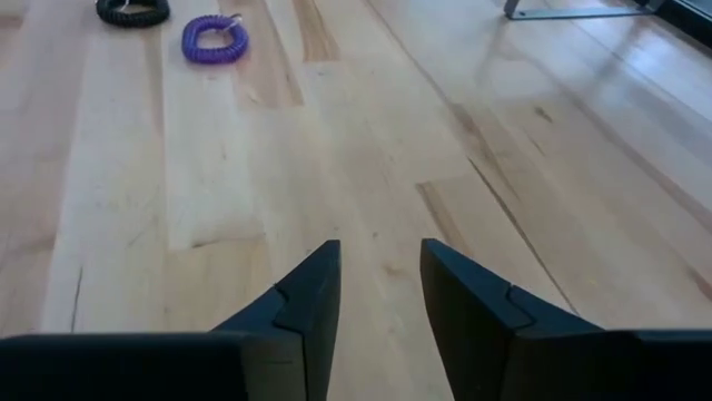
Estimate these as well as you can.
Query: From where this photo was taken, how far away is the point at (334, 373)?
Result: 14.2 cm.
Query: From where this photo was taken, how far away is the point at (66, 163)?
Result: 18.7 cm.
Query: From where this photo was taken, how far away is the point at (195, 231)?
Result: 17.3 cm.
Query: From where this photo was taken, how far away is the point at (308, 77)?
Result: 26.0 cm.
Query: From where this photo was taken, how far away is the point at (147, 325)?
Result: 14.4 cm.
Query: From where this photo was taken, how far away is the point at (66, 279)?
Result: 15.1 cm.
